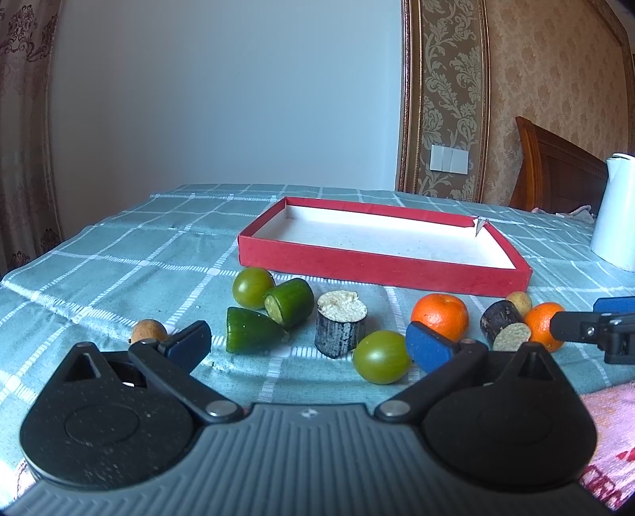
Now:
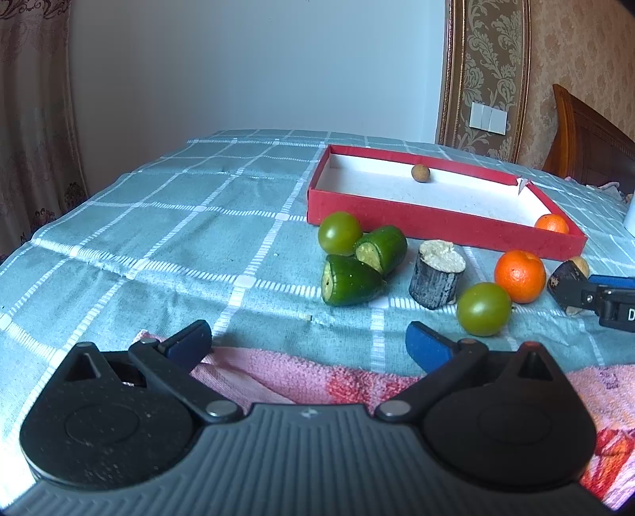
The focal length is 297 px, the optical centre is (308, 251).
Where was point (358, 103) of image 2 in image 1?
[318, 155]
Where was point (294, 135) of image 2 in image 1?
[251, 189]
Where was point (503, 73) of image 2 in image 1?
[463, 112]
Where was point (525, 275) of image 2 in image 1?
[438, 320]
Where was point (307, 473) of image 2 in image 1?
on the gripper
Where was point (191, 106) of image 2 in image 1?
[158, 160]
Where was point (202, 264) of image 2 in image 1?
[134, 314]
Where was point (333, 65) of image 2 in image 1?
[293, 118]
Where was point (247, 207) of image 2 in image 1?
[185, 262]
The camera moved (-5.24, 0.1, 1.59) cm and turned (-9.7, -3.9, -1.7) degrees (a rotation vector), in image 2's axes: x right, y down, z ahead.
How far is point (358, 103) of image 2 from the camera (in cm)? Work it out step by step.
Match in image 1: (318, 155)
Lens distortion: too large to triangulate
Depth by eye ≈ 83.0 cm
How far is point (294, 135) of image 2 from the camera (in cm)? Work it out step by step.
Match in image 1: (251, 189)
Lens distortion: too large to triangulate
Depth by eye ≈ 64.2 cm
